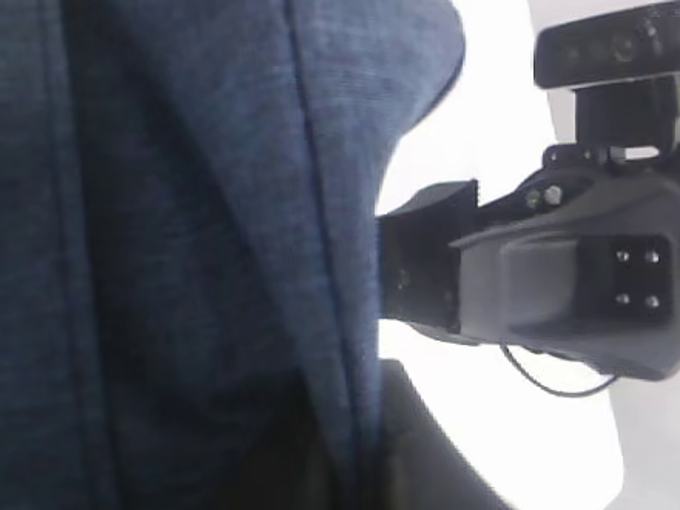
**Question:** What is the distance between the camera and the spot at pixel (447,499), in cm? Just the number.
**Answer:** 8

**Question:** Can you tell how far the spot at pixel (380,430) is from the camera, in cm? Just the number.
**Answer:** 9

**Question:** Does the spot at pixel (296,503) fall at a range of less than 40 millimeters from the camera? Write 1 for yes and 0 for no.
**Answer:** 0

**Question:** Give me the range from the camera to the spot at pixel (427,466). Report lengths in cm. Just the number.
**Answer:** 9

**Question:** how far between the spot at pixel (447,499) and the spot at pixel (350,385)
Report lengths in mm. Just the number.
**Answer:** 18

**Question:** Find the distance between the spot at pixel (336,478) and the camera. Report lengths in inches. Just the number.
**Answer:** 4

